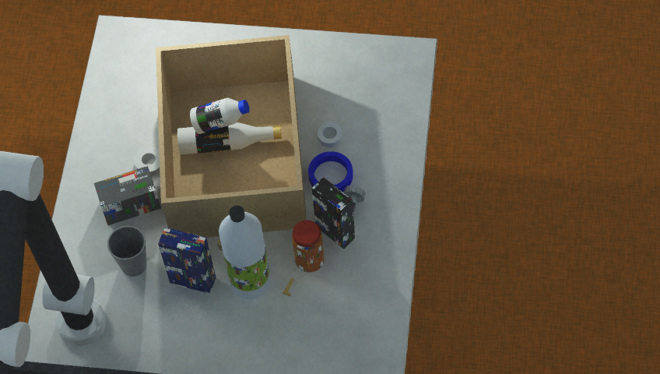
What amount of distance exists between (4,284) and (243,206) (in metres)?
0.71

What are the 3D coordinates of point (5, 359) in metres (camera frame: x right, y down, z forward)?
(-0.572, 0.304, 2.731)

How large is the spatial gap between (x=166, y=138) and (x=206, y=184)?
144 mm

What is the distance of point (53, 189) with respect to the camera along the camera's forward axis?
4.30m

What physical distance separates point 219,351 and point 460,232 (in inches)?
43.50

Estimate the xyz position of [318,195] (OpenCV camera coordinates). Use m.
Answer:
(-0.024, 0.019, 3.262)

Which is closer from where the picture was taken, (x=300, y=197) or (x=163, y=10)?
(x=300, y=197)

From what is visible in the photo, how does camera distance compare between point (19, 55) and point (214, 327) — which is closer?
point (214, 327)

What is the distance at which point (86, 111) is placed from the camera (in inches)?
141.19

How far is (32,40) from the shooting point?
4557mm

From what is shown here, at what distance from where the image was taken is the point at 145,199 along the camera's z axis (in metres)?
3.40

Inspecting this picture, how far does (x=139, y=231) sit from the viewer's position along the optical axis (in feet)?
10.84

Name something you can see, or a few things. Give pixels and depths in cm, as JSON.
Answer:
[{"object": "bottle", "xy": [217, 114], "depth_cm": 340.4}]

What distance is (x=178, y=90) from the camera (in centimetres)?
359.8

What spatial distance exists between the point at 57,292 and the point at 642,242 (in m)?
1.73

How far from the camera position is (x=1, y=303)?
272.6 centimetres

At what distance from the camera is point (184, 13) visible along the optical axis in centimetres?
458.1

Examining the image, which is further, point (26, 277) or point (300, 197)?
point (26, 277)
